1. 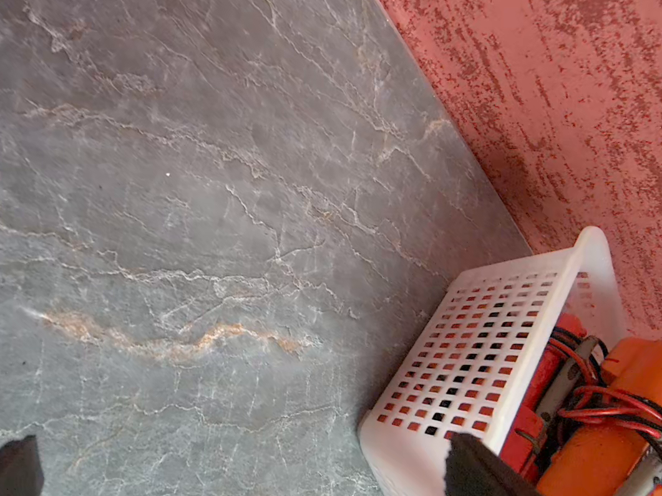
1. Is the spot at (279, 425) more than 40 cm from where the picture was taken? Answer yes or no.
No.
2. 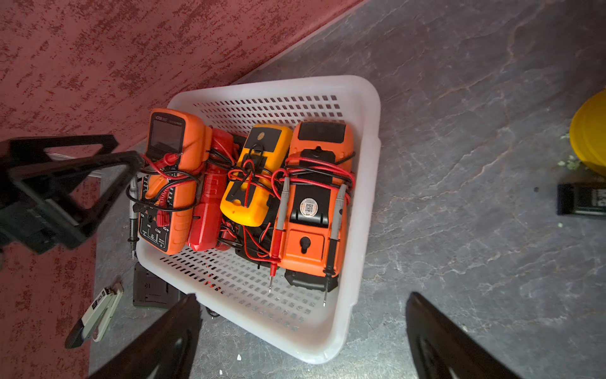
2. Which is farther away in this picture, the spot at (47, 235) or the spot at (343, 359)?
The spot at (343, 359).
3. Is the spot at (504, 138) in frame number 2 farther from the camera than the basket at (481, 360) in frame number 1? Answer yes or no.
No.
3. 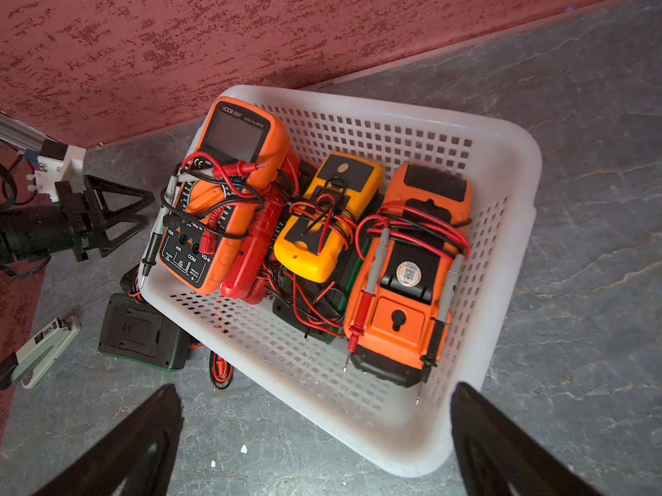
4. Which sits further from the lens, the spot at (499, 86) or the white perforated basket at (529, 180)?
The spot at (499, 86).
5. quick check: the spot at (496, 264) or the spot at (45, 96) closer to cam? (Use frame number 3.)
The spot at (496, 264).
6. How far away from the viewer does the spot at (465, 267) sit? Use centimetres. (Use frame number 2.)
23.7 cm.
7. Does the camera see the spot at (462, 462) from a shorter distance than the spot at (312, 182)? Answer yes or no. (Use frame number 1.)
Yes.
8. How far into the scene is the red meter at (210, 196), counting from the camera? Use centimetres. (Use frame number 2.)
31.1 cm.
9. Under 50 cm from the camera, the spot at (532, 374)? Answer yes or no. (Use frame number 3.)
Yes.
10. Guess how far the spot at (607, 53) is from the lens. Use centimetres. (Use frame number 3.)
31.9 cm.
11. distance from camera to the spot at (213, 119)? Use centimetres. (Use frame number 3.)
25.9 cm.
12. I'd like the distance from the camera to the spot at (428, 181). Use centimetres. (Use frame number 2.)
26.4 cm.
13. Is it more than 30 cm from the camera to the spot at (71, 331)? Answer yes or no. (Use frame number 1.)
No.
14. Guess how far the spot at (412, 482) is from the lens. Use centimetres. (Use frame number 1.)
28.4 cm.
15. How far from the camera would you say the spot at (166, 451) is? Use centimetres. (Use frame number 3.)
8.6 cm.
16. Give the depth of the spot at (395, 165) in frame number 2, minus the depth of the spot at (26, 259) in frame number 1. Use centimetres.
12.2 cm.
